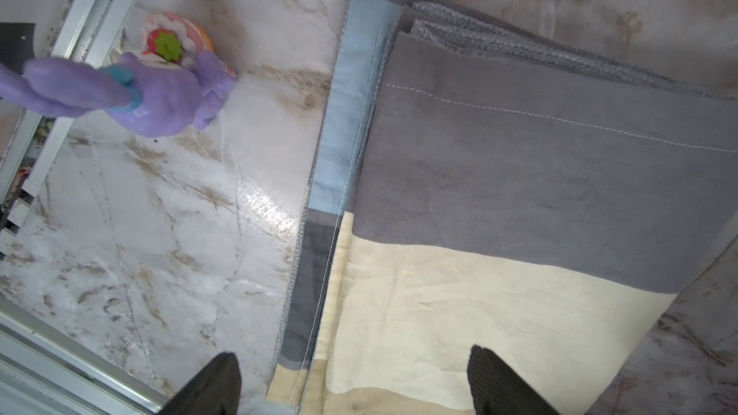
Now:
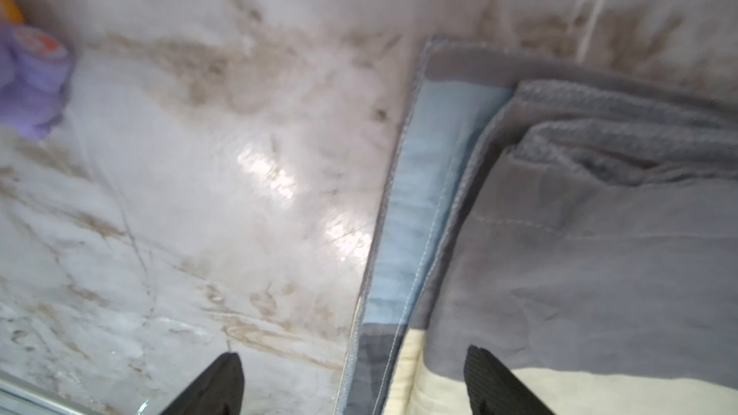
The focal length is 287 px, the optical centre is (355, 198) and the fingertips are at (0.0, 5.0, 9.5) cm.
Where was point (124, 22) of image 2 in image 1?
[274, 58]
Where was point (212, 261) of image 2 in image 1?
[293, 225]
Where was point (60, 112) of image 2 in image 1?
[216, 113]
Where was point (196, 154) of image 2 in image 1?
[300, 141]
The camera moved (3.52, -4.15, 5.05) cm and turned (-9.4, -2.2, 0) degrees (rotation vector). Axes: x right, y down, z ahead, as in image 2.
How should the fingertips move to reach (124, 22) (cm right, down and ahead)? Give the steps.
Same point in image 1: (274, 58)
Lens distortion: small
Corrected for the turn = (274, 58) rotated by (9.4, 2.2, 0) degrees = (278, -4)
Parallax in x = 278 - 124 = 154 px
Pixels from centre = 278 - 355 = -77 px
Depth = (focal length * move right - pixels from centre * move ahead) / parallax = (287 * 3.52 - (-77) * 5.05) / 154 = (1010.24 - (-388.85)) / 154 = 1399.09 / 154 = 9.1 cm
Right of the camera: about -7.3 cm
Down from the camera: about -5.2 cm
Offset = (right, down, depth) - fingertips = (-7.3, -5.2, 9.1) - (0.0, 5.0, 9.5) = (-7.3, -10.2, -0.4) cm
Would the fingertips close on that exact spot? no
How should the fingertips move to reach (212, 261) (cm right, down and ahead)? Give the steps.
Same point in image 1: (293, 225)
Lens distortion: small
Corrected for the turn = (293, 225) rotated by (9.4, 2.2, 0) degrees = (305, 178)
Parallax in x = 305 - 212 = 93 px
Pixels from centre = 305 - 355 = -50 px
Depth = (focal length * move right - pixels from centre * move ahead) / parallax = (287 * 3.52 - (-50) * 5.05) / 93 = (1010.24 - (-252.5)) / 93 = 1262.74 / 93 = 13.6 cm
Right of the camera: about -6.7 cm
Down from the camera: about 2.8 cm
Offset = (right, down, depth) - fingertips = (-6.7, 2.8, 13.6) - (0.0, 5.0, 9.5) = (-6.7, -2.2, 4.1) cm
Would the fingertips close on that exact spot? no
